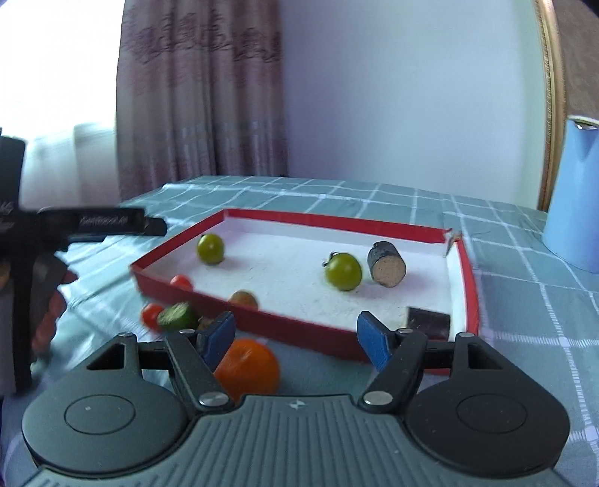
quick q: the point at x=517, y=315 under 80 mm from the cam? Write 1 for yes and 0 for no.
0
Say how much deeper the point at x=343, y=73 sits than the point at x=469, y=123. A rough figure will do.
Around 241 mm
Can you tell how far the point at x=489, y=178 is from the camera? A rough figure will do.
Around 859 mm
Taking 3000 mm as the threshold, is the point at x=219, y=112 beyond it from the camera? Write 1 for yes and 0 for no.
0
